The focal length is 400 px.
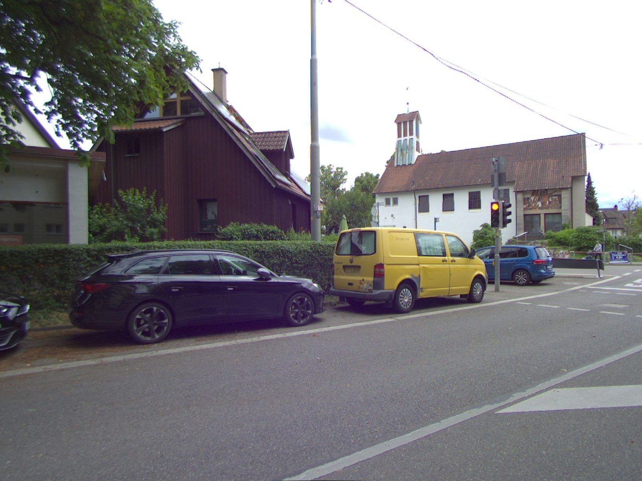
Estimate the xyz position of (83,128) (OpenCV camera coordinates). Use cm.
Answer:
(-502, -227, 841)

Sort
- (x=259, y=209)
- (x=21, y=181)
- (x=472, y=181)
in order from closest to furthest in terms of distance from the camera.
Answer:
(x=21, y=181) → (x=259, y=209) → (x=472, y=181)

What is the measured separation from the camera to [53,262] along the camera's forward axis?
7.74 m

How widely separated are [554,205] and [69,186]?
45779mm

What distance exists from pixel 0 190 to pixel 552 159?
167ft

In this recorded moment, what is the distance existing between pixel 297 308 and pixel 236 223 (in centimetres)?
808

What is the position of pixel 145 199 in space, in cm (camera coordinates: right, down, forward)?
(-618, -138, 1394)

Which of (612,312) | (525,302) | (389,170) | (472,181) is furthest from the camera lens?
(389,170)

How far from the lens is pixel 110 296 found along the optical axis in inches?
231

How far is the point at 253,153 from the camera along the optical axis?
16.0 meters

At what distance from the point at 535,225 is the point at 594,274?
2920 centimetres

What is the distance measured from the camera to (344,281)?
30.9 feet

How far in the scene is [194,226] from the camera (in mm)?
16694

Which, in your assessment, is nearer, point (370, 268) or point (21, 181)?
point (370, 268)

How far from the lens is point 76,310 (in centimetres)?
577

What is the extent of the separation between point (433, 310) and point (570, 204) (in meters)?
43.4

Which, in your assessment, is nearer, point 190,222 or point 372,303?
point 372,303

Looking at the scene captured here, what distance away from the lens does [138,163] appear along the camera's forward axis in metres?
15.6

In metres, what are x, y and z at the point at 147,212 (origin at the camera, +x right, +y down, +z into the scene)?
(-6.09, -0.96, 13.97)

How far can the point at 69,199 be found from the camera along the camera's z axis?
12.1 metres

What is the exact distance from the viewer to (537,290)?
13196mm

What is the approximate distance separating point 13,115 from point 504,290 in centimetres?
1394

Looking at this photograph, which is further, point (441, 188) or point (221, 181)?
point (441, 188)
